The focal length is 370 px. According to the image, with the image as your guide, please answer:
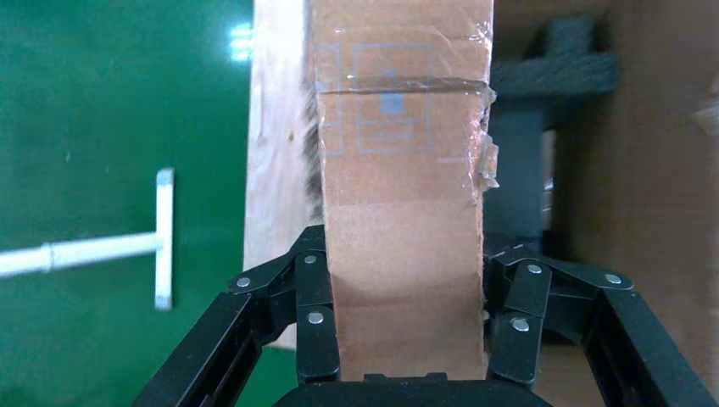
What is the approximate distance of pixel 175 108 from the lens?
555 millimetres

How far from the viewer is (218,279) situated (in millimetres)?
579

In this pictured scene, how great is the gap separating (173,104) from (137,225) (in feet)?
0.683

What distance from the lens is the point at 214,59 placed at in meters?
0.529

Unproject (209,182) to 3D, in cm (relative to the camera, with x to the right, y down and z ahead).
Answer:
(-22.9, -3.8, 55.8)

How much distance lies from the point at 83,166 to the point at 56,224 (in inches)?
4.85

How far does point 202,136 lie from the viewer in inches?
21.65

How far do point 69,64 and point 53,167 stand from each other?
0.177 m

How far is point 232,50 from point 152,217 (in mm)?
294

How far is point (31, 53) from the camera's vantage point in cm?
60.8

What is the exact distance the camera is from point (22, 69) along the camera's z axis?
61.6 centimetres

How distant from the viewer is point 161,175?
578mm

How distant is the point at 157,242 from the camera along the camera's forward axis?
1.955 feet

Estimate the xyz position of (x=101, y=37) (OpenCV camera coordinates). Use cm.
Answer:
(-40.5, -26.7, 57.2)

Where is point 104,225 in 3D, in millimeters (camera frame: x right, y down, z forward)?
(-435, 29, 623)

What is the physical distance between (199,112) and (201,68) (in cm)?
6.3

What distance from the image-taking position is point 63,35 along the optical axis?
589mm

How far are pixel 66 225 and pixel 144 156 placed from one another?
21.2 cm
